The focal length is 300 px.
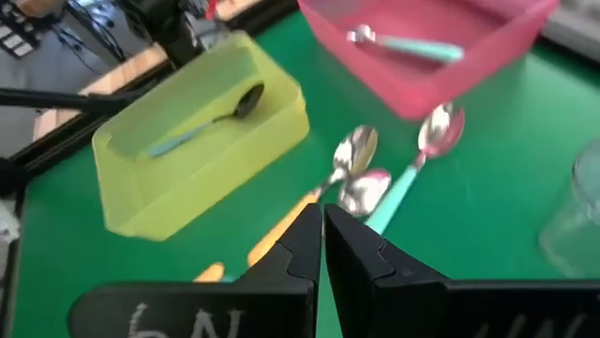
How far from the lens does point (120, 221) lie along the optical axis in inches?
13.12

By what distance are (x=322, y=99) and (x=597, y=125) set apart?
0.909 ft

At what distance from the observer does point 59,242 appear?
1.400 ft

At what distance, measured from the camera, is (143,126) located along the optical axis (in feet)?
1.44

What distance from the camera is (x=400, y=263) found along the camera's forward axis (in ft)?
0.21

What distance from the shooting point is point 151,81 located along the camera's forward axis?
1.755ft

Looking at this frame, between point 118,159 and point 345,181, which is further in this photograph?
point 118,159

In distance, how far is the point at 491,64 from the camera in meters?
0.32

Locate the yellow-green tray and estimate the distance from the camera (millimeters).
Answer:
(178,161), 427 millimeters

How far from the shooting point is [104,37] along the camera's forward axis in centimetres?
134.8

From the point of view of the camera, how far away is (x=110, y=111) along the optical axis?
1.624 feet

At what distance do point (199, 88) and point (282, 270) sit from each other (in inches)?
16.88

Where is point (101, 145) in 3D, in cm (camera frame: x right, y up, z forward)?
(-26.5, 2.8, 40.8)

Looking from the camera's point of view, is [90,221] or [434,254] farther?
[90,221]

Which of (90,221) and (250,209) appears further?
(90,221)

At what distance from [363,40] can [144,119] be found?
329 millimetres

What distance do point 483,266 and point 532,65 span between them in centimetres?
22.9

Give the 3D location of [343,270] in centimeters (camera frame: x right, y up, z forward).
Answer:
(1.2, -2.8, 8.1)
